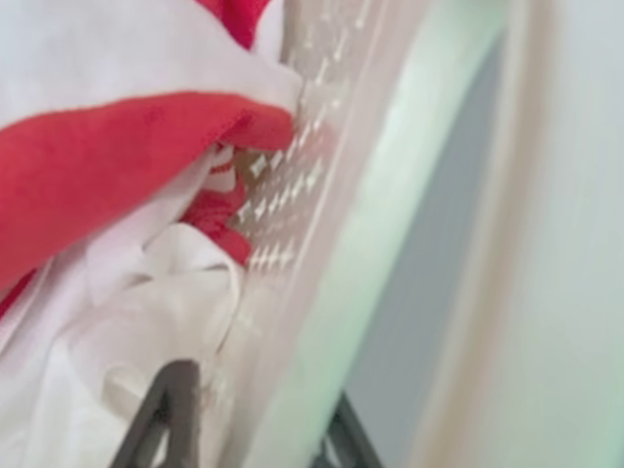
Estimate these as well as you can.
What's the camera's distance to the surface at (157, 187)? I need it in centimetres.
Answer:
18.3
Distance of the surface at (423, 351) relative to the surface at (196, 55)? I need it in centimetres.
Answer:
20.0
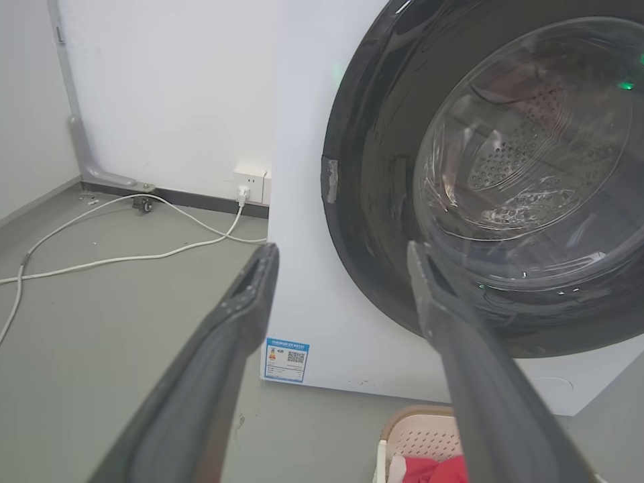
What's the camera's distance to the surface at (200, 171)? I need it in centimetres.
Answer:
108.3
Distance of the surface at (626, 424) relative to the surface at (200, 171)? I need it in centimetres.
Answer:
127.8
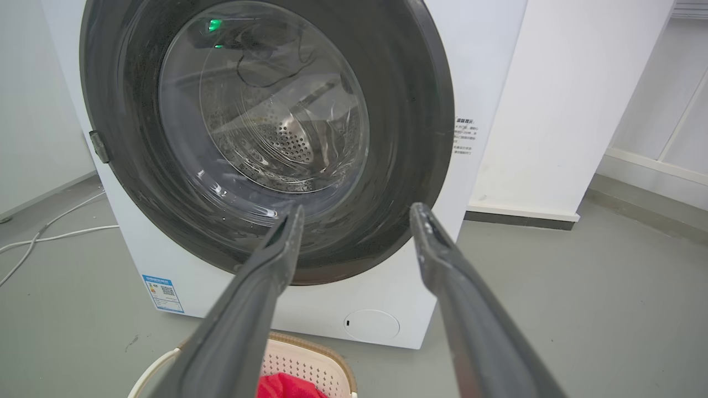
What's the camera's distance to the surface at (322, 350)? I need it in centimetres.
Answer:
44.6
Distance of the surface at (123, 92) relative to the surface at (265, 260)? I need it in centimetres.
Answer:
42.4
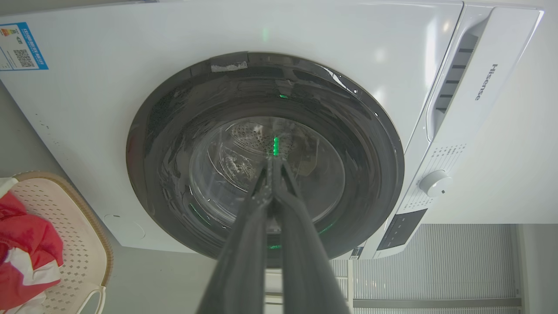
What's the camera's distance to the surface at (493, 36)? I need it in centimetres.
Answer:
27.4
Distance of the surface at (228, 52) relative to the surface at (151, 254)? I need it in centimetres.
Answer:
82.9
